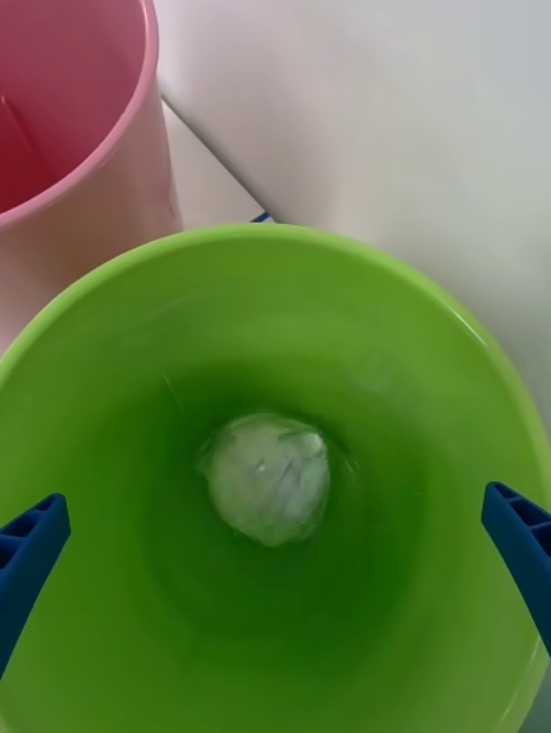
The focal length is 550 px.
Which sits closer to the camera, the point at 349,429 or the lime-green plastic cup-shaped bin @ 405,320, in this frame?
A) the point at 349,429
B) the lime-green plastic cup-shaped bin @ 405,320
B
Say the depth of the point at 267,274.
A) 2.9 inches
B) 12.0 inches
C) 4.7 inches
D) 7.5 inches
D
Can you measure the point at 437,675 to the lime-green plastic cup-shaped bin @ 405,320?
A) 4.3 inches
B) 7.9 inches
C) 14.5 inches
A
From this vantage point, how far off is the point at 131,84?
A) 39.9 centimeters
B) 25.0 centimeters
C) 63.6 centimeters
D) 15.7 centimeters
B
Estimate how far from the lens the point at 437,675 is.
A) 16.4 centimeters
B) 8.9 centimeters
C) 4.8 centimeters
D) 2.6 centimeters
A
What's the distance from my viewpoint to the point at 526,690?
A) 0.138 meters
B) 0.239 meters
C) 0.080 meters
A
